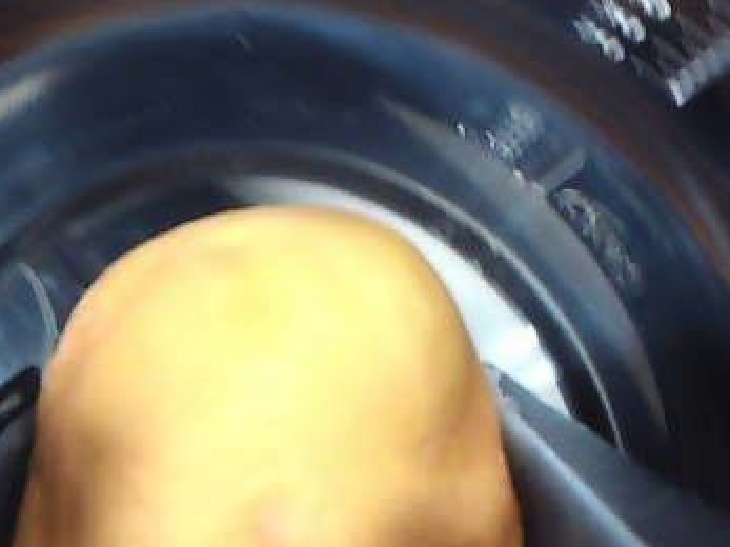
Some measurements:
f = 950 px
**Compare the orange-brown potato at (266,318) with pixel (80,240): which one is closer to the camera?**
Going with the orange-brown potato at (266,318).

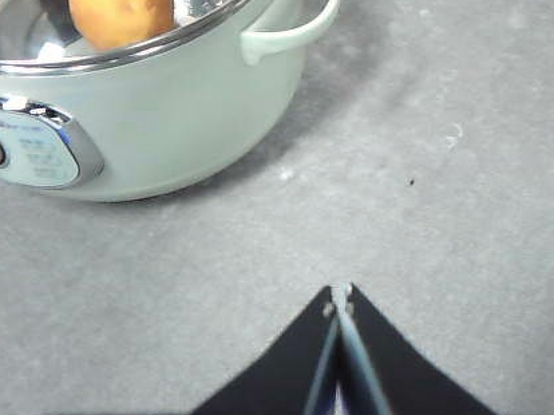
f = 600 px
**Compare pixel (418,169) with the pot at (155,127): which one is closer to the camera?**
Going with the pot at (155,127).

